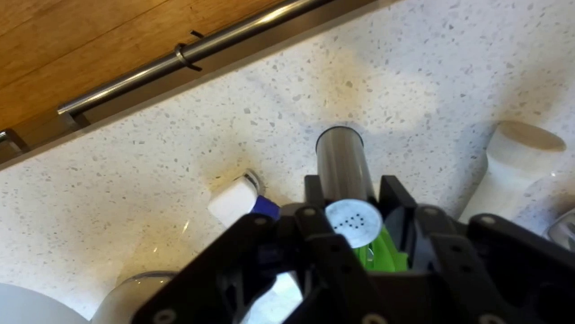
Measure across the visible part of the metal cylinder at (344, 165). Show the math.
Actual size ≈ 2.8 cm
Edge pixels: (317, 172), (365, 161)
Apparent size = √((365 − 317)² + (172 − 161)²) = 49 px
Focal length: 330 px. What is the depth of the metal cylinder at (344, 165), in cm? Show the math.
Depth = focal length × actual size ÷ apparent size = 330 × 2.8 ÷ 49 = 18.9 cm
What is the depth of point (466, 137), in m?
0.241
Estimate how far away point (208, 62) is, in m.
0.300
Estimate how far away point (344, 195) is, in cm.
15.8
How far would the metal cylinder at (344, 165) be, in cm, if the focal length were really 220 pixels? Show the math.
Depth = focal length × actual size ÷ apparent size = 220 × 2.8 ÷ 49 = 12.6 cm
